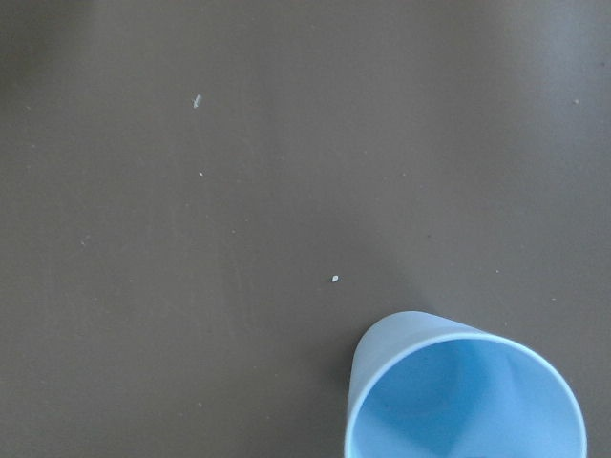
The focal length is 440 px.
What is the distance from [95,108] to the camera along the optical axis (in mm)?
221

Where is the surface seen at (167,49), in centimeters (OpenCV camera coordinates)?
(-6.9, -9.1, 22.1)

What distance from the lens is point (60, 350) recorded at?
222mm

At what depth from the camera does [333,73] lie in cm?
22.1

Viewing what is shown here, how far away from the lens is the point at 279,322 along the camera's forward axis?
22.2 cm

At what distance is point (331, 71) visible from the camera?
0.725ft

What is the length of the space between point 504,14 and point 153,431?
0.273m

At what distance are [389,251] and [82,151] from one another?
16.1cm

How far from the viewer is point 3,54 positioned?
0.725ft

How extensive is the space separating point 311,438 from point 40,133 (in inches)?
8.05

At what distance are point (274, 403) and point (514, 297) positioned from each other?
13.1 cm

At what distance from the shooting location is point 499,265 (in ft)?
0.727

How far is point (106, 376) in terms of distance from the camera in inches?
8.76

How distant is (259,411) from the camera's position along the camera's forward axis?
222mm

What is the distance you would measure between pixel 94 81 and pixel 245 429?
0.190 m

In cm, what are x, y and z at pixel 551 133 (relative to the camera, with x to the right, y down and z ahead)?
(12.2, -4.9, 22.1)

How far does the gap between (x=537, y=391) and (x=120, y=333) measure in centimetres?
18.8

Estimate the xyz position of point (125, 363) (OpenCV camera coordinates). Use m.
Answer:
(-0.090, 0.066, 0.222)
